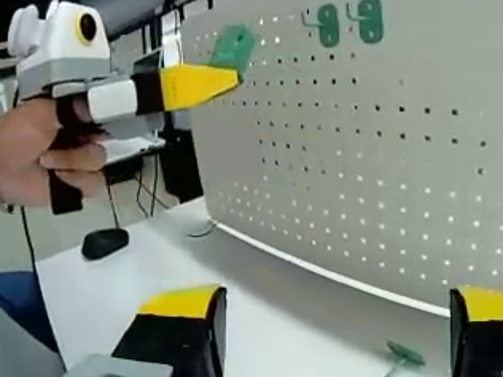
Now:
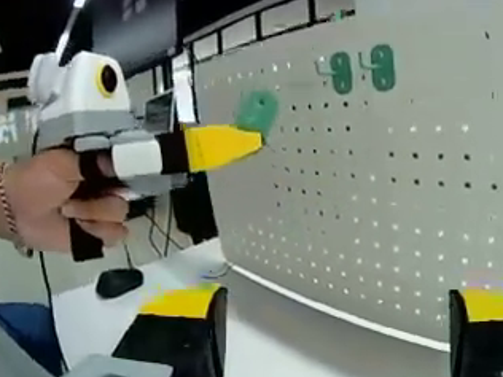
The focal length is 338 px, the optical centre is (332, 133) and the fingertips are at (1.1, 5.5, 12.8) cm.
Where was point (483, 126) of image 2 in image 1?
[472, 81]
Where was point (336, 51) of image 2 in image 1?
[324, 3]
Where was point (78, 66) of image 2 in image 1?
[57, 16]
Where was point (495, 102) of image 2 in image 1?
[486, 58]
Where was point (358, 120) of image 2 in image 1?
[345, 72]
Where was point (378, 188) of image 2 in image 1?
[363, 143]
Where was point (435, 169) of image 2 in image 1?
[421, 123]
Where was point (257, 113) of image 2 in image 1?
[233, 50]
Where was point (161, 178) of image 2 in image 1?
[136, 120]
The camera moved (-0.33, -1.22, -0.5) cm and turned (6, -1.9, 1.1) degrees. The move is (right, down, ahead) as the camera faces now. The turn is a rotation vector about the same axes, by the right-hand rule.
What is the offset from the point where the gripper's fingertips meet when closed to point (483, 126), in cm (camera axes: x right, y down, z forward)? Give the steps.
In image 1: (472, 81)
Lens distortion: too large to triangulate
Depth by eye ≈ 27.0 cm
Right of the camera ≈ 13.0 cm
Down from the camera ≈ -0.6 cm
Offset = (right, down, depth) − fingertips = (13.0, -0.6, 27.0) − (1.1, 5.5, 12.8) = (11.9, -6.1, 14.2) cm
Would the fingertips close on that exact spot? no
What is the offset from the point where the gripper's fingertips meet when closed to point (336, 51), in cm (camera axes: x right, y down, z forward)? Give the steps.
In image 1: (324, 3)
Lens distortion: small
Without the rotation = (324, 3) rotated by (-6, 1.9, -1.1) degrees = (333, 42)
Disparity in y = 42 − 51 = -9 px, too small to triangulate
Depth by eye ≈ 35.2 cm
Right of the camera ≈ 0.5 cm
Down from the camera ≈ -8.7 cm
Offset = (right, down, depth) − fingertips = (0.5, -8.7, 35.2) − (1.1, 5.5, 12.8) = (-0.6, -14.2, 22.4) cm
Would the fingertips close on that exact spot? no
